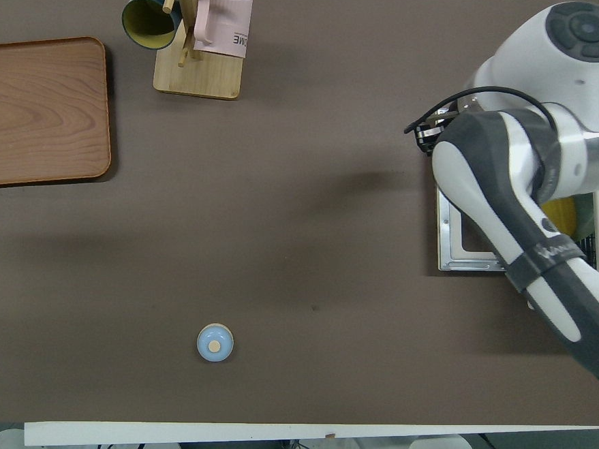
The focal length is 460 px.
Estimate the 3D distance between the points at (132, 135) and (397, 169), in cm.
49.6
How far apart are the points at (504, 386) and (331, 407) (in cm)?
30.9
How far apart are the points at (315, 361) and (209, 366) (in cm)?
18.9
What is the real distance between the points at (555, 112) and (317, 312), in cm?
51.8
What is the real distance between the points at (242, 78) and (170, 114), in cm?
15.1
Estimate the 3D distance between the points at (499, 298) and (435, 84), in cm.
41.1
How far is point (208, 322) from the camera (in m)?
0.831
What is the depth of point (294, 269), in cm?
84.3
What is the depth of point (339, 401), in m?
0.817
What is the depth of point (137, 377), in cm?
82.2
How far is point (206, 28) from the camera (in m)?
0.669
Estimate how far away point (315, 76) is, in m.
0.877
